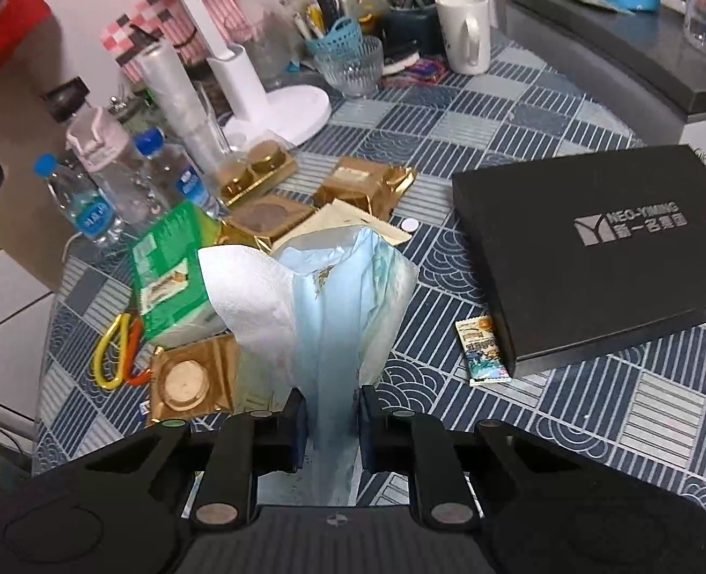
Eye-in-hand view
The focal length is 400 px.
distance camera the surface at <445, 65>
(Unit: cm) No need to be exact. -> about 56 centimetres
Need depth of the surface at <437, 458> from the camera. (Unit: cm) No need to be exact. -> about 7 centimetres
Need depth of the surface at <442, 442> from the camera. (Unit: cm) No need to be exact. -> about 8 centimetres
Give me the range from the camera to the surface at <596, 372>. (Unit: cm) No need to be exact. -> about 28 centimetres
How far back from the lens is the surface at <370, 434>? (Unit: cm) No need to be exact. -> about 10 centimetres
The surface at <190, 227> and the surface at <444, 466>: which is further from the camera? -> the surface at <190, 227>
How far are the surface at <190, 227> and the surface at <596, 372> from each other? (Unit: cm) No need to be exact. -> about 40 centimetres
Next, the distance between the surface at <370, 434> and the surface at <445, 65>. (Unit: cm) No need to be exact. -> about 62 centimetres
